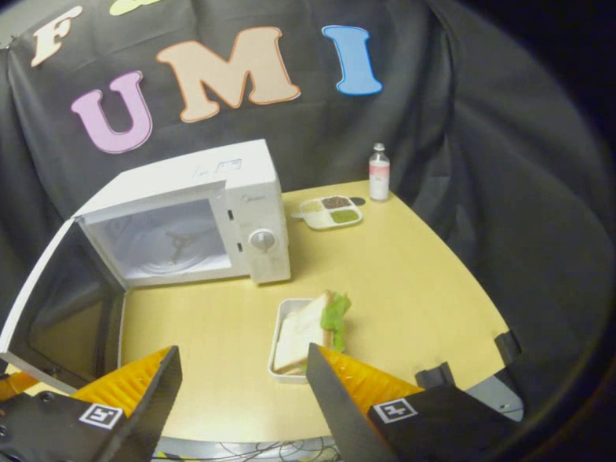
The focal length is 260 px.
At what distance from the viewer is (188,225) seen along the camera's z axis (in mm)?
645

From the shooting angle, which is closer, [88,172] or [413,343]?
[413,343]

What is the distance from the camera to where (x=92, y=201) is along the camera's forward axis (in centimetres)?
42.3

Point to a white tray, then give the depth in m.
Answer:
(290, 378), 0.306 m

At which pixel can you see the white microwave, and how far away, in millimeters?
(255,194), 380 millimeters

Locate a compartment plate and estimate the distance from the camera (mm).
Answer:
(330,212), 701 mm

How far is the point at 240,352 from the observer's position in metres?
0.369

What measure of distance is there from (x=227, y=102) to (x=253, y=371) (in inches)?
29.49

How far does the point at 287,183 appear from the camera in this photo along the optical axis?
82.6cm

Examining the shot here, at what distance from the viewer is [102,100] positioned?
49.1 cm

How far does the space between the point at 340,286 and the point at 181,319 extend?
0.331 metres

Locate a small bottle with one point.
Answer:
(379, 172)

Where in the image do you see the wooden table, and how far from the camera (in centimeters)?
[404, 288], 46.6 centimeters

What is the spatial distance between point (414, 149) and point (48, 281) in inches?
42.92

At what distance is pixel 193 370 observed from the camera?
0.332m

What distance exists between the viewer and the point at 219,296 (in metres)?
0.484

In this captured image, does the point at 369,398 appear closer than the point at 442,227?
Yes

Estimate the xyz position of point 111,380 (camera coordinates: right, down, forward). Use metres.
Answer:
(-0.083, 0.077, 0.067)

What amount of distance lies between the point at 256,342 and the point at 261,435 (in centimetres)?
19.0

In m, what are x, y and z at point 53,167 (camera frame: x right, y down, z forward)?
(-0.921, -0.317, 0.551)

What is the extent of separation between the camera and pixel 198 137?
2.183ft
